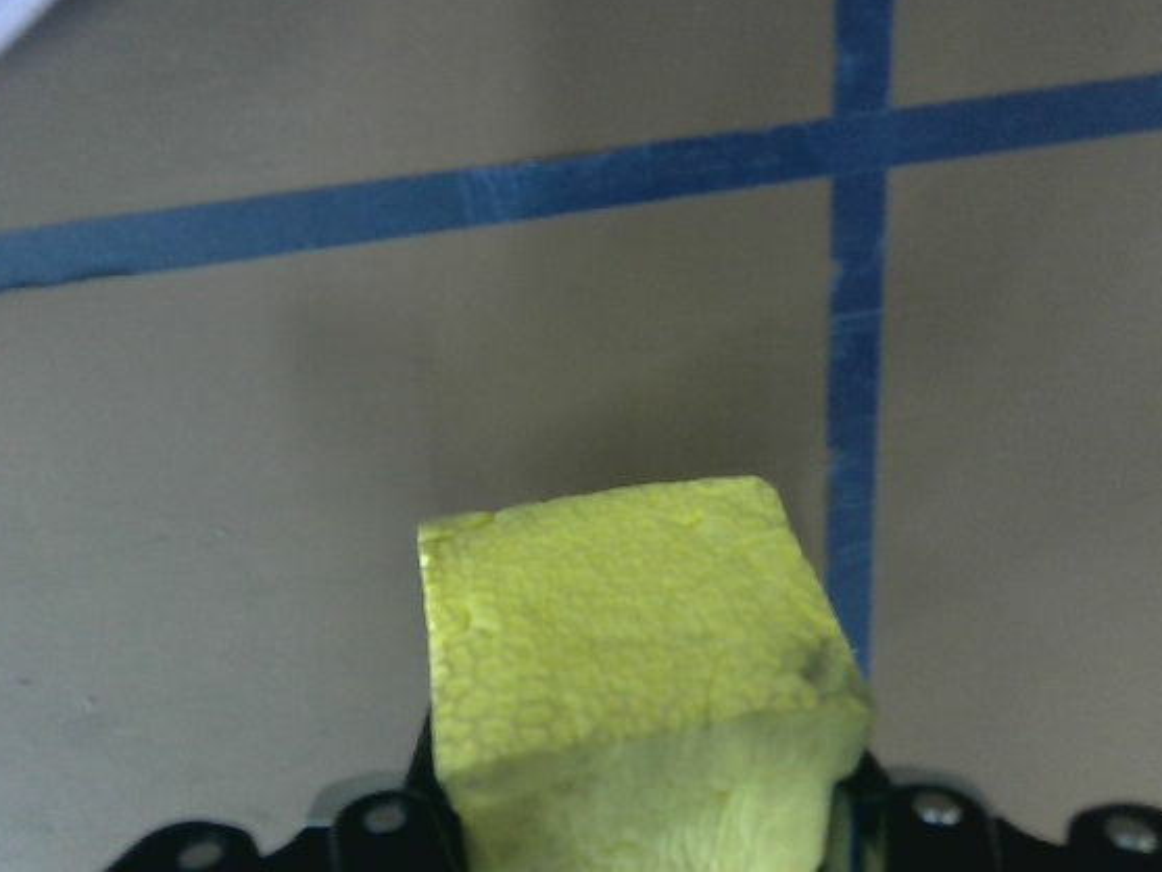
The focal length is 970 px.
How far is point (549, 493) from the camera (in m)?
0.19
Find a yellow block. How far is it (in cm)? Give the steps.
Location: (651, 706)
Opposite edges: (433, 700), (855, 668)
Apparent size = sqrt((855 - 433)^2 + (700 - 668)^2) = 423 px
Actual size: about 5.4 cm
Depth = focal length * actual size / apparent size = 970 * 5.4 / 423 = 12.4 cm
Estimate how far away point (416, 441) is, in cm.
17.9
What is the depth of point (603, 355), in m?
0.18
